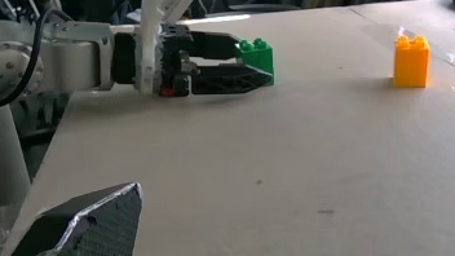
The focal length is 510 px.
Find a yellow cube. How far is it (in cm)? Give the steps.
Location: (411, 54)
Opposite edges: (410, 86), (413, 37)
Apparent span = √((413 − 410)² + (86 − 37)²) = 49 px
Real span ≈ 4.5 cm
Distance = focal length × real span / apparent span = 510 × 4.5 / 49 = 46.8 cm
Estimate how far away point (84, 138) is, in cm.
40.7
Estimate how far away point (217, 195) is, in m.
0.320
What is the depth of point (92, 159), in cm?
37.4
